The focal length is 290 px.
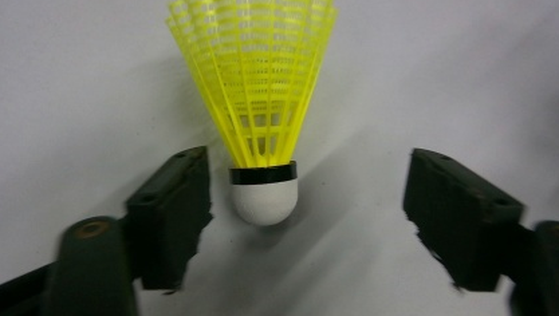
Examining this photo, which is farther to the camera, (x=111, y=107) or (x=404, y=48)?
(x=404, y=48)

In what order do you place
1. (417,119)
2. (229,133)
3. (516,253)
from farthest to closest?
(417,119)
(229,133)
(516,253)

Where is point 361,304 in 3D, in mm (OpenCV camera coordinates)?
(35, 63, 125)

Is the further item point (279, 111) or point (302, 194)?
point (302, 194)

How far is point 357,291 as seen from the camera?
0.126 metres

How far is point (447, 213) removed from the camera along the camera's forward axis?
7.5cm

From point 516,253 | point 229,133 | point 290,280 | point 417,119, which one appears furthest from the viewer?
point 417,119

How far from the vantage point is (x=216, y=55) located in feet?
0.312

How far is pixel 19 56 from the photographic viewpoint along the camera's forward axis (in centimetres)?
12.6

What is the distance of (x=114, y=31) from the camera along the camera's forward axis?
136 mm

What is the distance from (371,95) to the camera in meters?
0.151

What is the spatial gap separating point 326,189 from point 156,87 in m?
0.092

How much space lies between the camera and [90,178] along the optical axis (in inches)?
4.68

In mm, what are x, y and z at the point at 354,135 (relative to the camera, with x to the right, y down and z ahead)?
(37, -11, 144)

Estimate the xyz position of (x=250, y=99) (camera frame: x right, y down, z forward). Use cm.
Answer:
(-1.0, -2.0, 9.9)

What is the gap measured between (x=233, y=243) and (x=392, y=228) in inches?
2.88

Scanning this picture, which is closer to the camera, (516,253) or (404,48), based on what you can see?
(516,253)

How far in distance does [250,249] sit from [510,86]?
17.5 centimetres

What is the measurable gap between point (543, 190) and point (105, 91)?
226mm

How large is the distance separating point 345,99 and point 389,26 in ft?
0.186

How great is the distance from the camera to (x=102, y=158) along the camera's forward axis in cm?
12.2

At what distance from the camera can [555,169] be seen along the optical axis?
0.159m

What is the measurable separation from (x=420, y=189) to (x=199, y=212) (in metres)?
0.066
